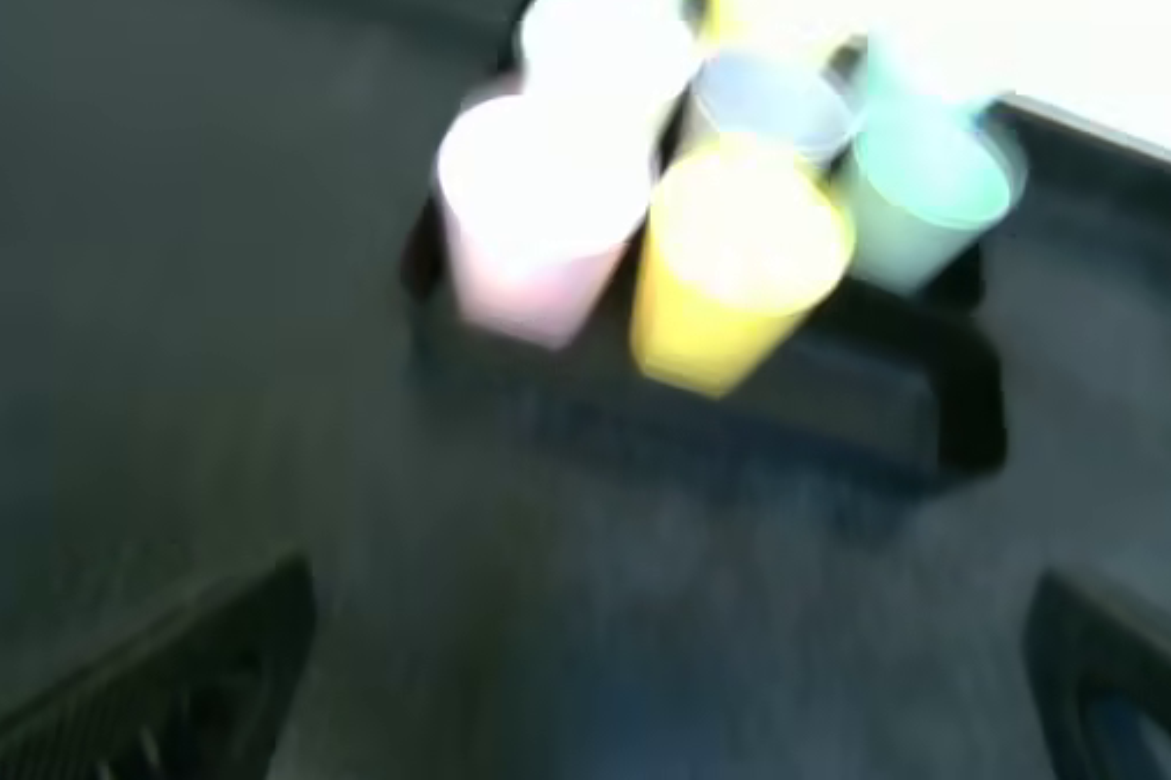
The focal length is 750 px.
**Fingers open to 6.1 inches. Is the pink cup at <545, 197> too wide for them? Reply YES or NO.**
NO

**From the camera's view, compared with the yellow cup at <750, 239>, is the pink cup at <545, 197> right or left?**
left

